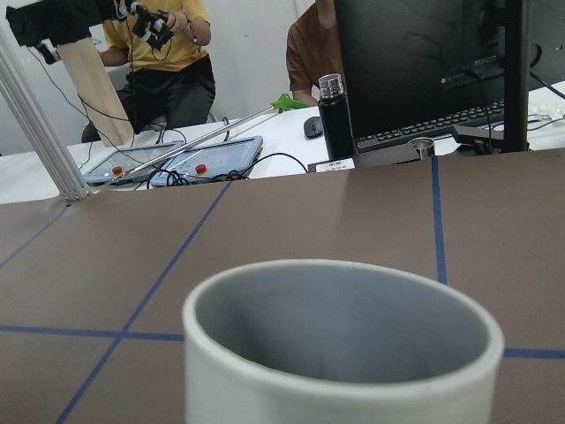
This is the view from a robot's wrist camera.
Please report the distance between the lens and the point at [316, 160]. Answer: approx. 1.08 metres
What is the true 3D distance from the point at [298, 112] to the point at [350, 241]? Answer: approx. 0.93 metres
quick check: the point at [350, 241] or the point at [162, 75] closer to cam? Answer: the point at [350, 241]
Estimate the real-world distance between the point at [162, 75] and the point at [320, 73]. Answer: approx. 0.74 metres
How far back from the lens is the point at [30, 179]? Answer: approx. 1.56 metres
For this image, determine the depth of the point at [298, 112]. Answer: approx. 1.43 metres
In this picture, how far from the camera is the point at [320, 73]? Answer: approx. 1.71 metres
